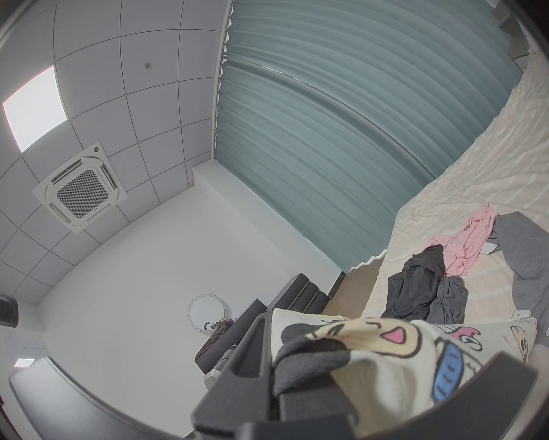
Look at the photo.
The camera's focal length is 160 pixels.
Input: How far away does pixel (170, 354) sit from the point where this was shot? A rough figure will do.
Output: 137 centimeters.
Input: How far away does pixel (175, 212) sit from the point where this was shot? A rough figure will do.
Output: 242 centimeters.
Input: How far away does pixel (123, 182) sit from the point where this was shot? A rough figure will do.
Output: 161 centimeters.
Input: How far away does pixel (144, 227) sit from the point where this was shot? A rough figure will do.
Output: 212 centimeters.
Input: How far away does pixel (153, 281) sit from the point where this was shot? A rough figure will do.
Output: 178 centimeters.
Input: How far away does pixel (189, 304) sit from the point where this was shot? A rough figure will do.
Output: 178 centimeters.
